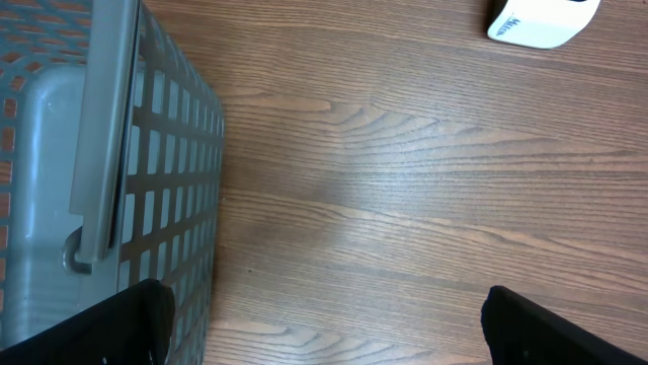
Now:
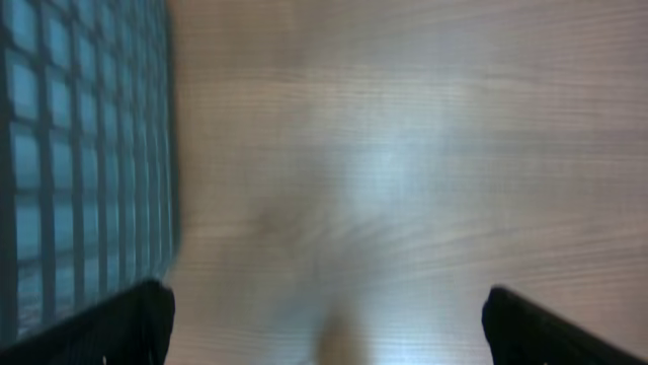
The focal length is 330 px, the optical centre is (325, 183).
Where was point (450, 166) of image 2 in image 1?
[454, 306]
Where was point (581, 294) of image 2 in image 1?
out of view
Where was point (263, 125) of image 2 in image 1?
[295, 243]
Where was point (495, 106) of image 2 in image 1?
[502, 261]
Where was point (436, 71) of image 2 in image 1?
[457, 221]
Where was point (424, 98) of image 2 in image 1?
[442, 243]
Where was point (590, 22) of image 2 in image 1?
[596, 201]
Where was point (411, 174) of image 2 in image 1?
[419, 308]
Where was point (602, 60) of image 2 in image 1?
[600, 236]
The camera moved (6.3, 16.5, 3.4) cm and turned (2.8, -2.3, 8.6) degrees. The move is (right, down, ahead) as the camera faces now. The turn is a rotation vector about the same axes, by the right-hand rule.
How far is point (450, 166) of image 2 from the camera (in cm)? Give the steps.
In image 1: (454, 306)
Lens distortion: small
Without the rotation = (454, 306) rotated by (-2.8, 2.3, -8.6) degrees = (491, 304)
Disparity in y = 304 - 166 = 138 px
Pixels from centre = 304 - 183 = 121 px
Depth = (focal length * move down - pixels from centre * move ahead) / disparity = (330 * 16.5 - 121 * 3.4) / 138 = (5445 - 411.4) / 138 = 5033.6 / 138 = 36.5 cm
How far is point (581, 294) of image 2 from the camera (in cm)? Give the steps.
In image 1: out of view, so can't triangulate
Depth ≈ 35.3 cm
